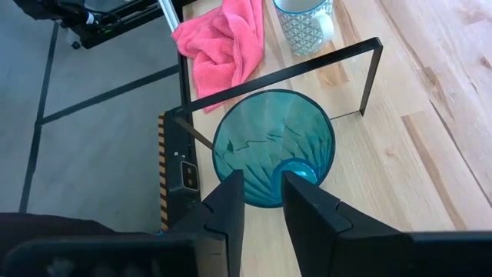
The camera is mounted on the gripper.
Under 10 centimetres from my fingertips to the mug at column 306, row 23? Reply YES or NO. NO.
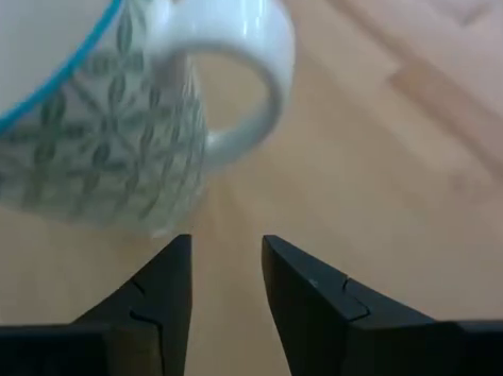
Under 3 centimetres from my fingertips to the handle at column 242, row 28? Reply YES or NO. NO.
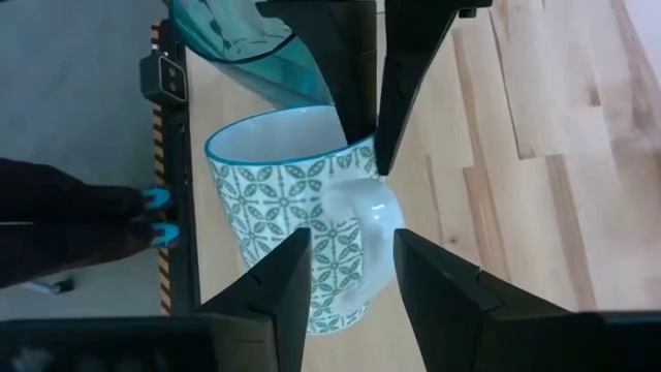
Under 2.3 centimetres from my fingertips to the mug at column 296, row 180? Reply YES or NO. NO.
